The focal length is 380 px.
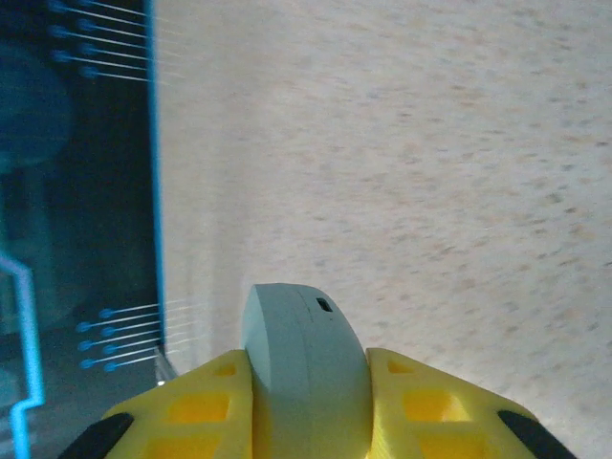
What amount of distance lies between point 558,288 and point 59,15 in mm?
765

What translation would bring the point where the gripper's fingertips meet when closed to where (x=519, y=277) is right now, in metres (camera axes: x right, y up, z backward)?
(0.094, 0.015, -0.074)

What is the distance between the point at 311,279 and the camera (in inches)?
11.78

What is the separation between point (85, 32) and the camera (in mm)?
617

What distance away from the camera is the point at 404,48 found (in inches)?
8.20

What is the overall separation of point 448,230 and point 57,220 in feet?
2.20

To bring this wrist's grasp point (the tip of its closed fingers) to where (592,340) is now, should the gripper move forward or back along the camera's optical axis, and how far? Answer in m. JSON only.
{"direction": "forward", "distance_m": 0.053}

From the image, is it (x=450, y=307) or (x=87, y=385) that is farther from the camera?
(x=87, y=385)

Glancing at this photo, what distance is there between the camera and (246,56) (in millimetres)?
359

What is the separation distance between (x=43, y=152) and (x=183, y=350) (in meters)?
0.40

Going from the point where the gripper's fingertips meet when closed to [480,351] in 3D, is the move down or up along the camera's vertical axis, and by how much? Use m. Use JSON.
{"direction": "down", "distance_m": 0.024}

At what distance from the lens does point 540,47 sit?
153 mm

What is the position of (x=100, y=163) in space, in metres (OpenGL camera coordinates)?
(-0.367, 0.123, -0.661)

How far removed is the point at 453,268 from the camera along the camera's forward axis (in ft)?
0.64

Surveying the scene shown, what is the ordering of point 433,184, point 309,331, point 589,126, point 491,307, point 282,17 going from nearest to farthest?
1. point 309,331
2. point 589,126
3. point 491,307
4. point 433,184
5. point 282,17

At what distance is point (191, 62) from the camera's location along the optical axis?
48.0 centimetres

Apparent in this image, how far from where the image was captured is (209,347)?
505 millimetres

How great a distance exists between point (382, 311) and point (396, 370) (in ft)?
0.53

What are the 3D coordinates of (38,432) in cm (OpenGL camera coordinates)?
(-48.4, -35.9, -66.8)

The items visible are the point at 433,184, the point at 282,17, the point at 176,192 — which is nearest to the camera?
the point at 433,184

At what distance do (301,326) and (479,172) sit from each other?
137mm

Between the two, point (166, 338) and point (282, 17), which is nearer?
point (282, 17)

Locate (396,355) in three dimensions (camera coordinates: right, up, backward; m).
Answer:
(0.020, -0.027, -0.083)

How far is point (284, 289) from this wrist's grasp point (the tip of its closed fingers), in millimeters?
22

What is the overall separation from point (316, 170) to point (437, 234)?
0.377 ft

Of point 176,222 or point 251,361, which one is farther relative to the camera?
point 176,222

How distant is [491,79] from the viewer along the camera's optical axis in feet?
0.56
